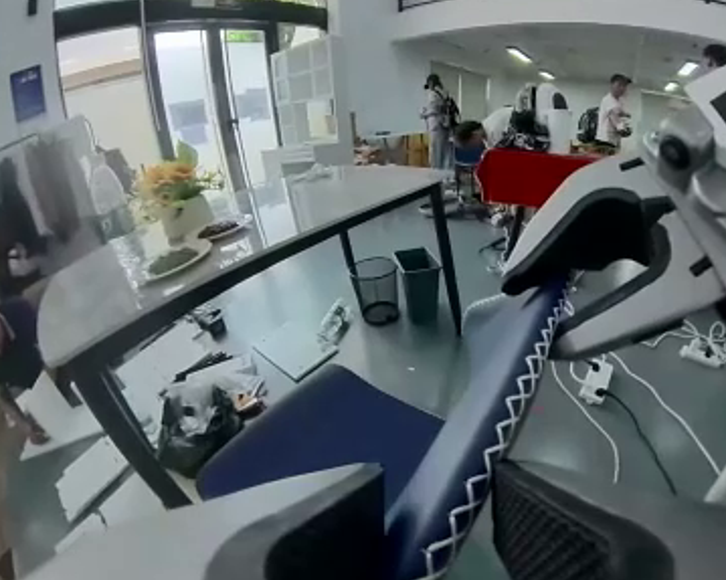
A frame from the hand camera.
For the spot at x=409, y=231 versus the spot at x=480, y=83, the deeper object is the spot at x=480, y=83.
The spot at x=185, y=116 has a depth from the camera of three hundred twenty-six centimetres.
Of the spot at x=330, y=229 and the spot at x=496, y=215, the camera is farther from the spot at x=496, y=215.
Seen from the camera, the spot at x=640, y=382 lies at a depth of ninety centimetres.
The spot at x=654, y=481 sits fifty-eight centimetres from the camera.
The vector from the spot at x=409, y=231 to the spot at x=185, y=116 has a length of two hundred ninety-eight centimetres.
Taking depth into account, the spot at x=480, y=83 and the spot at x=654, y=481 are seven hundred forty-two centimetres apart.
